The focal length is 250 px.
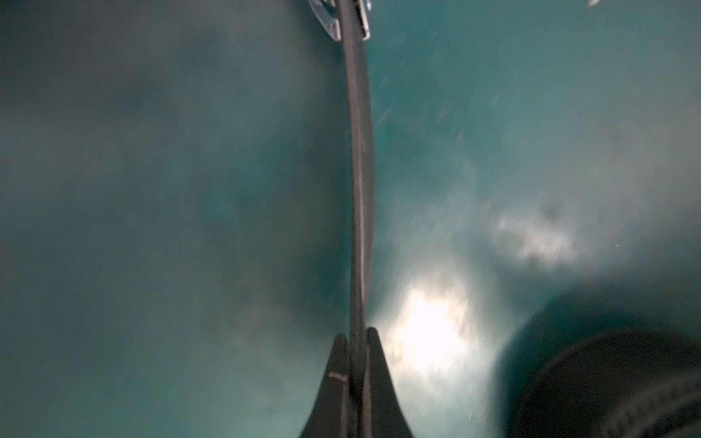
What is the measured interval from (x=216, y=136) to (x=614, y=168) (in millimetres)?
170

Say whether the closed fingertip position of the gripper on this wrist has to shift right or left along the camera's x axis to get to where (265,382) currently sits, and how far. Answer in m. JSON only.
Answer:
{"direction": "left", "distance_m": 0.039}

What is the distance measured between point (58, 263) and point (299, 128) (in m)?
0.126

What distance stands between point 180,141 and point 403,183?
0.098 meters

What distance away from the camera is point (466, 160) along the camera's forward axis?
4.11 inches

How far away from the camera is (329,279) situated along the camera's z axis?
11.1 centimetres

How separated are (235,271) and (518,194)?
5.06 inches

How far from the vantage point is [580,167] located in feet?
0.339

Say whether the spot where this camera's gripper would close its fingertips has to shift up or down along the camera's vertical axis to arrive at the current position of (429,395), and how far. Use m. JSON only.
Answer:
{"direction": "down", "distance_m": 0.029}

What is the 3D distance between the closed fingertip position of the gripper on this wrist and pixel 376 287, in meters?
0.028

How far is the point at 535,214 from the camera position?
0.106m

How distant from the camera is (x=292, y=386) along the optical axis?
0.381ft

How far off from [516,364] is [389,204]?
0.091 meters

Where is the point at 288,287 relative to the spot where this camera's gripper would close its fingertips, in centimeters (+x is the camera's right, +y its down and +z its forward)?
(-2.7, -1.9, 1.6)

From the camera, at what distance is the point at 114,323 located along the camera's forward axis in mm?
115

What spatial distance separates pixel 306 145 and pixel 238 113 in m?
0.031

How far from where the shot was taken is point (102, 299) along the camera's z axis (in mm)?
114

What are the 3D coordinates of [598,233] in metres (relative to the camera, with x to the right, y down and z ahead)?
(0.108, 0.008, 0.106)

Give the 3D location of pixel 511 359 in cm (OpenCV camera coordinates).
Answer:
(7.5, 6.2, 11.2)

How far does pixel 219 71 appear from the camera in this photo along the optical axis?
103 mm

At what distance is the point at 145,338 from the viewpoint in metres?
0.115

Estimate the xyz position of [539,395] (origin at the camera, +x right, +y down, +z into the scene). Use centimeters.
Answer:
(8.7, 7.7, 11.1)
